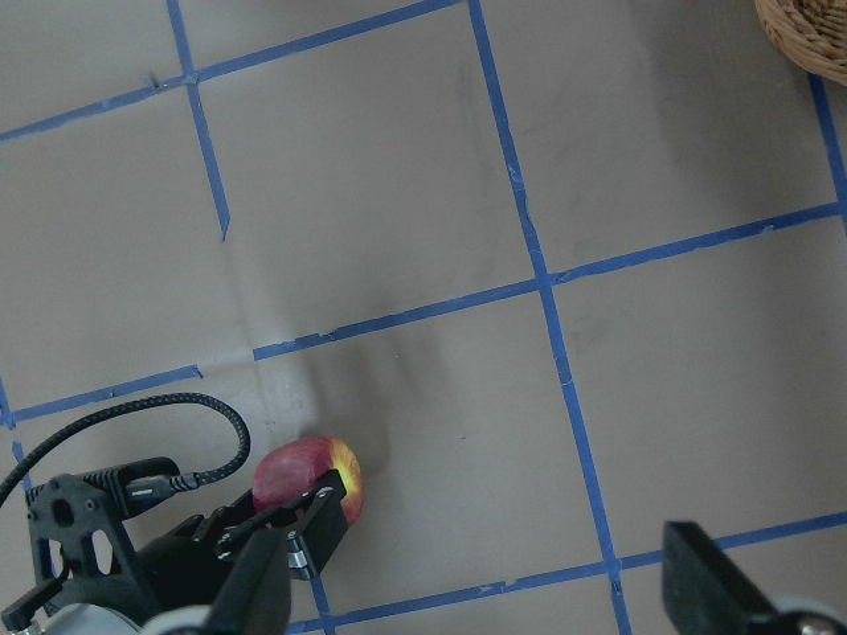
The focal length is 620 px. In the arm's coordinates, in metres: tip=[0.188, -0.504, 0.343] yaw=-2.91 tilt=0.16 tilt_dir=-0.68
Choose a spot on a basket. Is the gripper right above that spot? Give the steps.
Basket: at (807, 29)
Spot straight below the gripper: (485, 393)
Error right in the image ≈ 0.219 m
Error up in the image ≈ 0.243 m
Image right, in the arm's axes = (cos(yaw), sin(yaw)) = (cos(-2.91), sin(-2.91)) = (-0.973, -0.230)
Image up, in the arm's axes = (-sin(yaw), cos(yaw)) = (0.230, -0.973)
Move = error right × image right + error up × image up = 0.219 × (-0.973, -0.230) + 0.243 × (0.230, -0.973) = (-0.157, -0.287) m
Target = tip + move = (0.188, -0.504) + (-0.157, -0.287) = (0.031, -0.791) m
Length of the move = √((-0.157)² + (-0.287)²) = 0.327 m
Lined up (within 0.02 m)? 0.327 ≥ 0.02, so no
